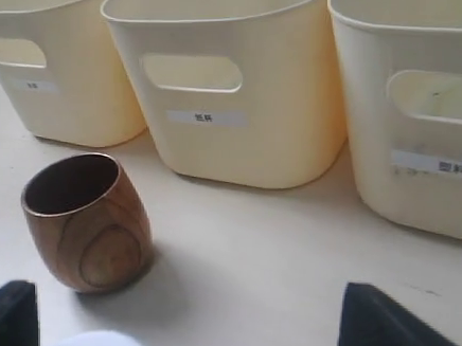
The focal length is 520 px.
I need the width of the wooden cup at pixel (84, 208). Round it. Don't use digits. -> seven centimetres
